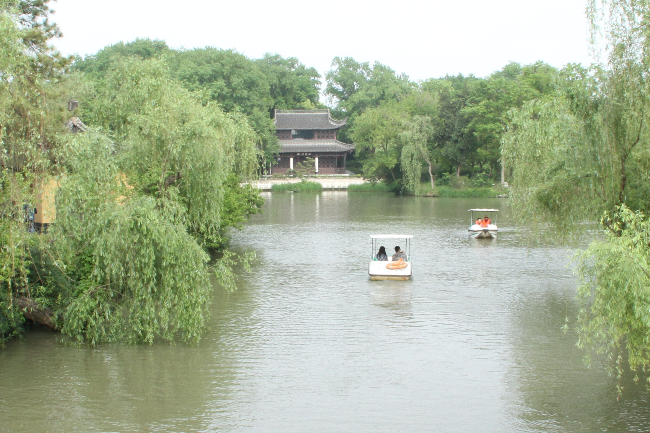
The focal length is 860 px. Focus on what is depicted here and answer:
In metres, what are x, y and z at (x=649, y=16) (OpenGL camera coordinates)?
(4.58, 2.82, -11.99)

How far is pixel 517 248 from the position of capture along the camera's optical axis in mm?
31136

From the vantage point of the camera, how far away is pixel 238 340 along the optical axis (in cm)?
1716

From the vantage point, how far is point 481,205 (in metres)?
52.8

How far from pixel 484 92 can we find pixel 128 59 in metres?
38.9

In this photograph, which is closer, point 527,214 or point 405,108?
point 527,214

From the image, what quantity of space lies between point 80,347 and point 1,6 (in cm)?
639

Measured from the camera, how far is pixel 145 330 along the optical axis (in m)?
16.1

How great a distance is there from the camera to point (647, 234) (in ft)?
38.2

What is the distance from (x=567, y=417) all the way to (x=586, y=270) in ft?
6.95

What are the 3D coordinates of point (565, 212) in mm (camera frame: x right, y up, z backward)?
(5225, 92, -18564)

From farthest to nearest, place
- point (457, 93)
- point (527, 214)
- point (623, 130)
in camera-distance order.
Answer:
1. point (457, 93)
2. point (527, 214)
3. point (623, 130)

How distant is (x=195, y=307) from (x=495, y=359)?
5.59m

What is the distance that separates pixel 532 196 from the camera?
1923 centimetres

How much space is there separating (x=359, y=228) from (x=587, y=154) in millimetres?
23931

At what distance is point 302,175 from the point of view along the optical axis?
69214 mm

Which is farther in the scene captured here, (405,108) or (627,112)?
(405,108)

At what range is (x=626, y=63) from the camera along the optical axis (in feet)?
43.2

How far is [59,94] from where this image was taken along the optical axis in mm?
16192

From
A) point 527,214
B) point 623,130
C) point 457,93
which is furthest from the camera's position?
point 457,93

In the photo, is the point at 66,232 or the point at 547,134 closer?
the point at 66,232

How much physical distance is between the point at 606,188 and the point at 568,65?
11.2ft

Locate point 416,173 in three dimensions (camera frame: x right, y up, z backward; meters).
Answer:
(6.37, 2.96, -59.93)
